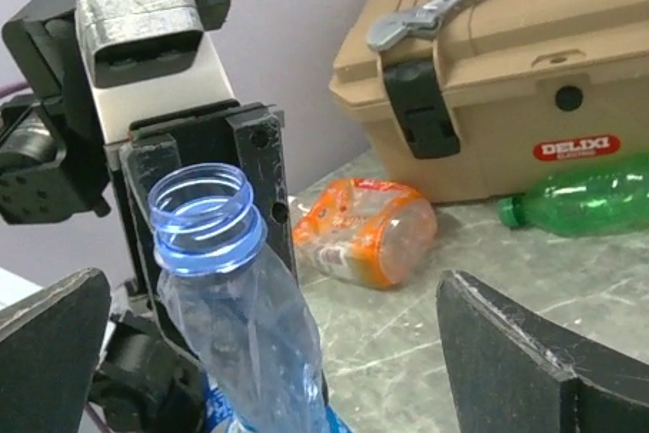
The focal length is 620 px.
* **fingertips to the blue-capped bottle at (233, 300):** 3.6 cm
